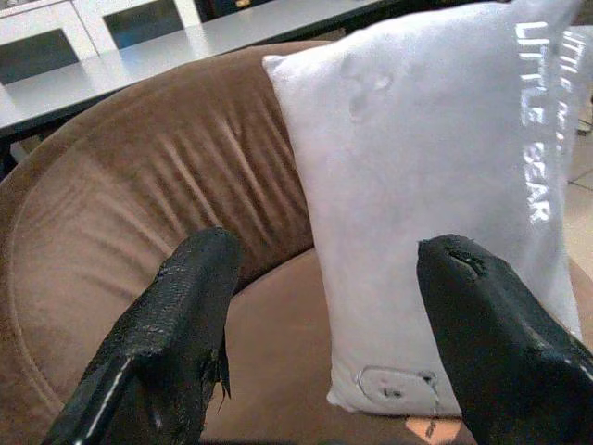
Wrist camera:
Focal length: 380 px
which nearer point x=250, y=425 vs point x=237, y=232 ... point x=250, y=425
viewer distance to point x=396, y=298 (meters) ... 0.337
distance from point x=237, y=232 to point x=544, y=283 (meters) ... 0.459
